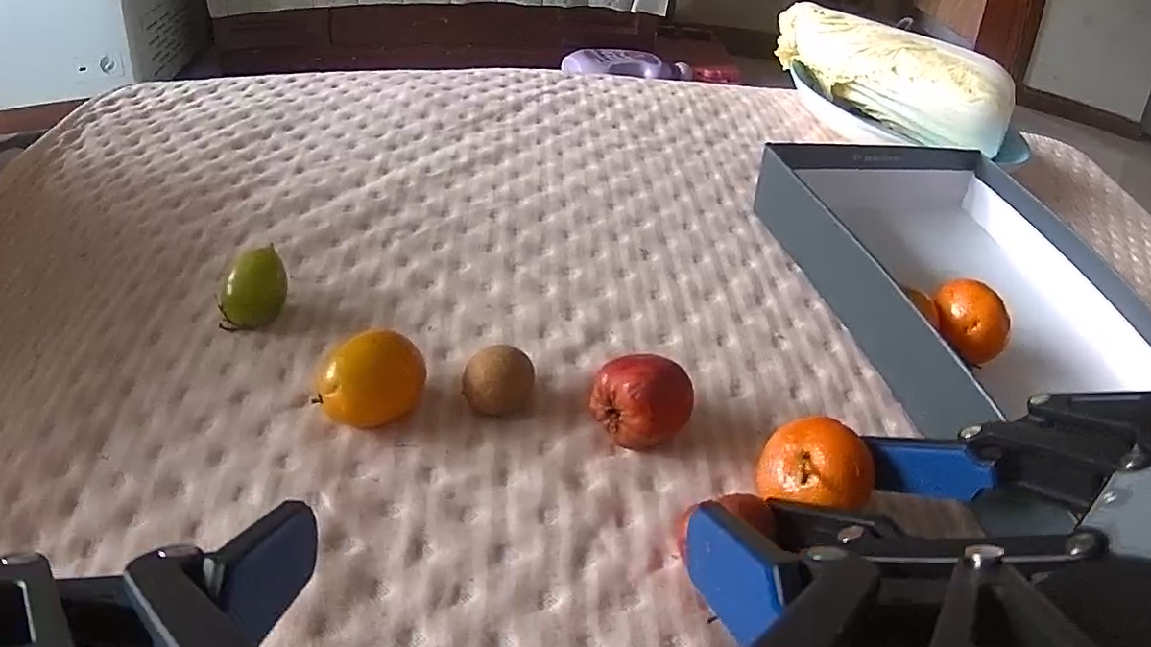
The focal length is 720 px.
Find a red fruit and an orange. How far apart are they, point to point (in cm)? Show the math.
Red fruit: pixel (640, 396), depth: about 23.3 cm
Orange: pixel (811, 462), depth: about 21.3 cm
Offset across the image: about 5.8 cm
Depth offset = 23.3 - 21.3 = 2.0 cm
Straight-line distance = sqrt(offset across the image^2 + depth offset^2) = sqrt(5.8^2 + 2.0^2) = 6.1 cm
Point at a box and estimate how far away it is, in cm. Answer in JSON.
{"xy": [907, 214], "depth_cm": 38.3}
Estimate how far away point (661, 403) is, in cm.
23.5
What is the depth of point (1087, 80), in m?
2.00
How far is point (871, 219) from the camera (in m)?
0.37
